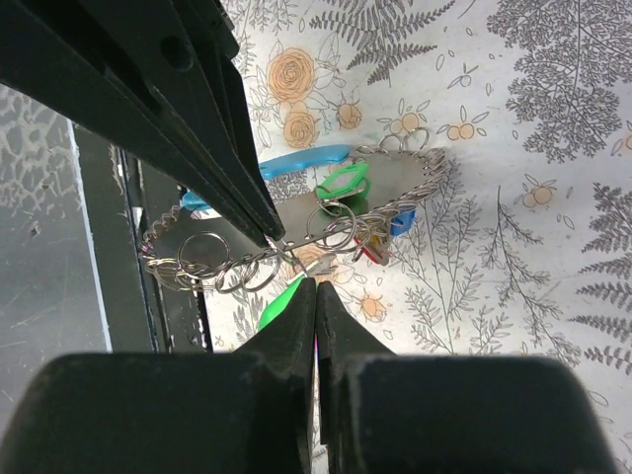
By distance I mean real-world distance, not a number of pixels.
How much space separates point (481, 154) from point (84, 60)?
220 mm

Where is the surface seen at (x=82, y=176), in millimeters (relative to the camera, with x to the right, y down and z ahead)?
(-237, -65, 382)

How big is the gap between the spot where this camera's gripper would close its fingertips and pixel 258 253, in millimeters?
36

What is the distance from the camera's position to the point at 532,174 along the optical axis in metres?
0.235

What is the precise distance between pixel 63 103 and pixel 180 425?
0.108 meters

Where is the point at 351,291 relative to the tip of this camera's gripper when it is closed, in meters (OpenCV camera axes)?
(0.024, 0.019, 0.140)

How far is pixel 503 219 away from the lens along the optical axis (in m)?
0.244

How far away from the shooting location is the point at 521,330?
0.247 meters

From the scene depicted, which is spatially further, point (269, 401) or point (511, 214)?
point (511, 214)

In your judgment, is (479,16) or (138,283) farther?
(138,283)

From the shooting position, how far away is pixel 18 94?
40.9 centimetres

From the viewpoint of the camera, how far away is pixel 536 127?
0.759 feet

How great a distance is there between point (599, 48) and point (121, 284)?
0.416 meters

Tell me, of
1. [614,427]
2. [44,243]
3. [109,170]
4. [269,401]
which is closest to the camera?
[269,401]

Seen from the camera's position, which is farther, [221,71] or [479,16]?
[479,16]

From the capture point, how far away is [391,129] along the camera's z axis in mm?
265

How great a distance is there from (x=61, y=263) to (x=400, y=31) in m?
0.399

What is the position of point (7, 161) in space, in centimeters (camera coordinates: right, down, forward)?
(-35.0, -9.0, 42.8)

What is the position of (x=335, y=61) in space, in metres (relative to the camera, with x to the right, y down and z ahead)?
(0.011, -0.128, 0.275)

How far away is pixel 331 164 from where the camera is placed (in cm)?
28.1

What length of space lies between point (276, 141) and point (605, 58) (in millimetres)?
213

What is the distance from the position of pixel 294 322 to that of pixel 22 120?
46.7 cm

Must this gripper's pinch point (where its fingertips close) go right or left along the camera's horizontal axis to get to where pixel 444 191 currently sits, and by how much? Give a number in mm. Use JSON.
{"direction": "right", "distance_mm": 84}

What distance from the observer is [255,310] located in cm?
32.4

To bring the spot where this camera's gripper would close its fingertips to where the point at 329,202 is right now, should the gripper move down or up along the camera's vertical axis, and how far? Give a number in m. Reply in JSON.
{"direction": "up", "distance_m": 0.037}

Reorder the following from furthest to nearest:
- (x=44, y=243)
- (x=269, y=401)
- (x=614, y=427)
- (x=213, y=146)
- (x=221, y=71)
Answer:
(x=44, y=243)
(x=614, y=427)
(x=221, y=71)
(x=213, y=146)
(x=269, y=401)

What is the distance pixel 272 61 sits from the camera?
294 mm
